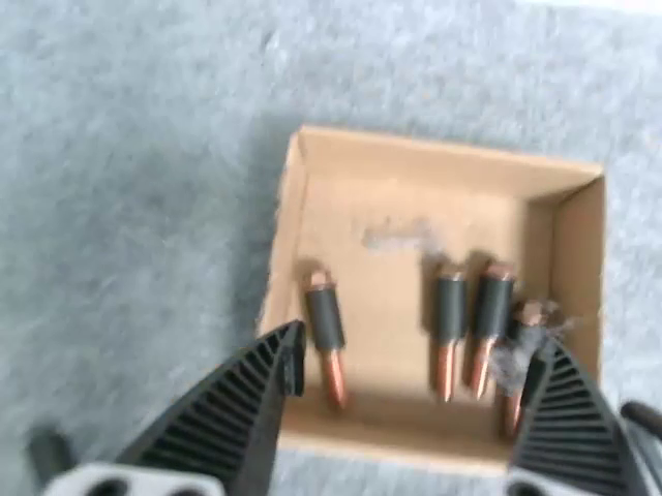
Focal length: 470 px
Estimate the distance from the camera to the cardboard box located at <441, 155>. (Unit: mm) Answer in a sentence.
The distance between the lens and the cardboard box located at <441, 155> is 234 mm.
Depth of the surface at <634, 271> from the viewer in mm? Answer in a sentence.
The camera sees the surface at <634, 271> at a depth of 270 mm.
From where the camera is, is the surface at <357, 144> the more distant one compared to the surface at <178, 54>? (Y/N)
N
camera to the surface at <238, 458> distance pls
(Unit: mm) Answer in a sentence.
The image puts the surface at <238, 458> at a depth of 84 mm.
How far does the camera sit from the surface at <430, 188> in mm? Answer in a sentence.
The range from the camera to the surface at <430, 188> is 278 mm.
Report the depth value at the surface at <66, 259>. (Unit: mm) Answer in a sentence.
Seen from the camera, the surface at <66, 259> lies at a depth of 269 mm.
